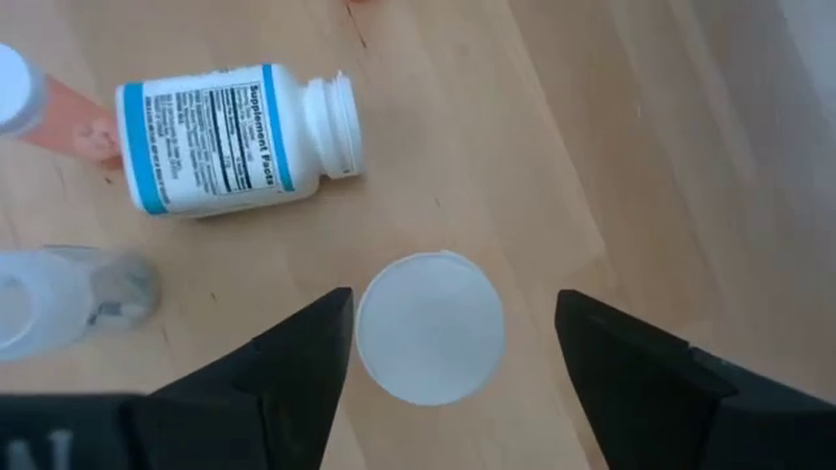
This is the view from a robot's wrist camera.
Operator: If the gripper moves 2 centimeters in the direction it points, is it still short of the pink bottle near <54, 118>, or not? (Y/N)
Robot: Y
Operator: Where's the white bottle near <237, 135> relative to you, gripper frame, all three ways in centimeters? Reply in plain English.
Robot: To touch the white bottle near <237, 135>, the robot must shift its gripper 7.3 centimeters left, 3.6 centimeters up and 5.6 centimeters forward.
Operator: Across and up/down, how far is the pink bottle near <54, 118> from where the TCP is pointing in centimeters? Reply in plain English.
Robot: For the TCP to aim directly at the pink bottle near <54, 118>, the required in-plane correction is 12.4 centimeters left and 4.4 centimeters up.
